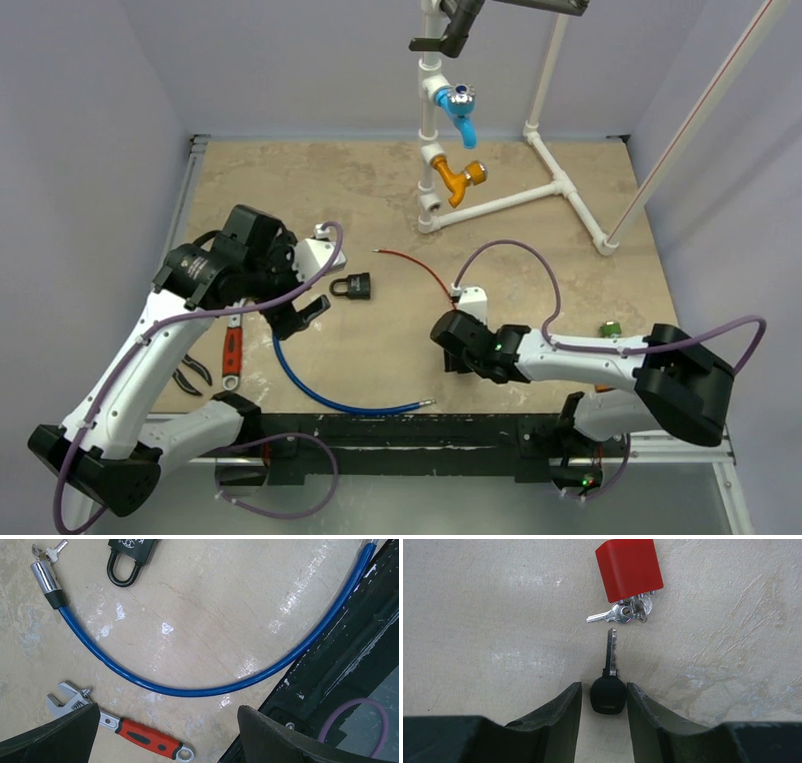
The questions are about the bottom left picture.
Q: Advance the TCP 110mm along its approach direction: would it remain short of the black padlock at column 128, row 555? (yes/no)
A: Yes
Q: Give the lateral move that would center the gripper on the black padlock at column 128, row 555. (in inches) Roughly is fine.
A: Left by 2in
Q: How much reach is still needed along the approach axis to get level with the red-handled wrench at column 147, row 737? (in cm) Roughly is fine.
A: 9cm
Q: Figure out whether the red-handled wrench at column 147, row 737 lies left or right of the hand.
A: Left
